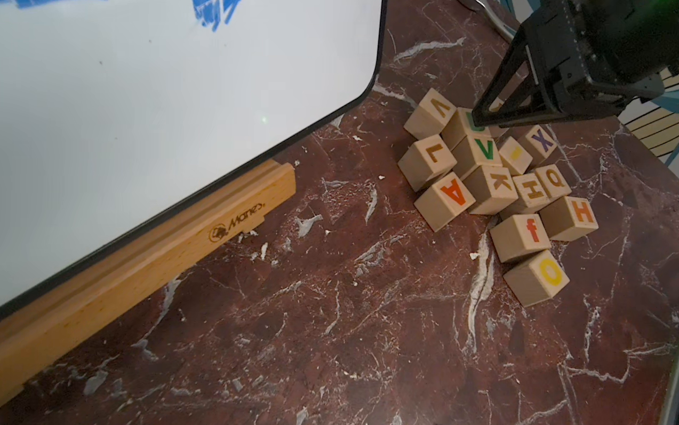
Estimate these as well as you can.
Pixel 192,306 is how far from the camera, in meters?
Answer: 0.214 m.
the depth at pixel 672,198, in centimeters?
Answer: 47.4 cm.
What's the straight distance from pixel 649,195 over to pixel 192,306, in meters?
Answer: 0.528 m.
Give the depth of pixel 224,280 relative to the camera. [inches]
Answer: 9.0 in.
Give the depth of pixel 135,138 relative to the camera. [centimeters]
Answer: 15.3 cm.
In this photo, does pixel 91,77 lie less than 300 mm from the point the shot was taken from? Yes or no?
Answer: Yes.
